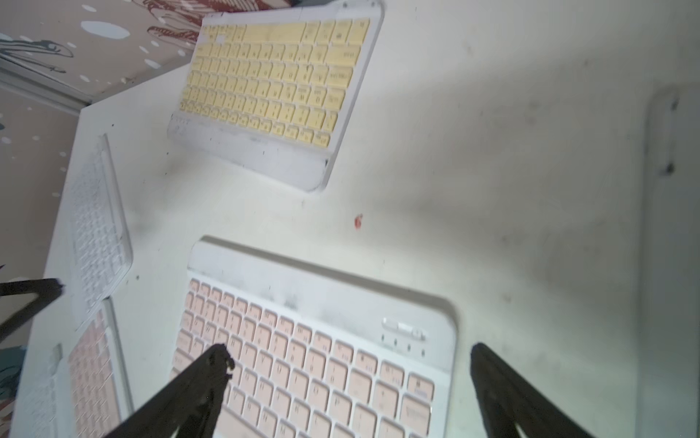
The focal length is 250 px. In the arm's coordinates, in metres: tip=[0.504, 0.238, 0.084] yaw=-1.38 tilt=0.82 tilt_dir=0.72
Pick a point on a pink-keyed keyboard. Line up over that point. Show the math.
Pink-keyed keyboard: pixel (310, 385)
Spot straight below the gripper: (400, 326)
Offset right in the picture ~ -0.066 m
Offset up in the picture ~ -0.043 m
Picture right, in the arm's axes = (cos(yaw), sin(yaw)) = (cos(-1.38), sin(-1.38)) = (0.190, -0.982)
Picture up, in the arm's axes = (-sin(yaw), cos(yaw)) = (0.982, 0.190)
Move = offset right * picture right + offset up * picture up = -0.066 * (0.190, -0.982) + (-0.043) * (0.982, 0.190) = (-0.055, 0.057) m
Target = tip + move = (0.504, 0.238) + (-0.055, 0.057) = (0.449, 0.295) m
Distance to move = sqrt((-0.055)**2 + 0.057**2) = 0.079 m
Lined up already (within 0.02 m)? 0.079 >= 0.02, so no
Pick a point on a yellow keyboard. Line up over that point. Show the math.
Yellow keyboard: pixel (275, 73)
Spot straight below the gripper: (400, 326)
Offset right in the picture ~ -0.111 m
Offset up in the picture ~ 0.204 m
Picture right, in the arm's axes = (cos(yaw), sin(yaw)) = (cos(-1.38), sin(-1.38)) = (0.190, -0.982)
Picture up, in the arm's axes = (-sin(yaw), cos(yaw)) = (0.982, 0.190)
Move = offset right * picture right + offset up * picture up = -0.111 * (0.190, -0.982) + 0.204 * (0.982, 0.190) = (0.179, 0.148) m
Target = tip + move = (0.504, 0.238) + (0.179, 0.148) = (0.683, 0.386) m
Distance to move = sqrt(0.179**2 + 0.148**2) = 0.232 m
Lined up already (within 0.02 m)? 0.232 >= 0.02, so no
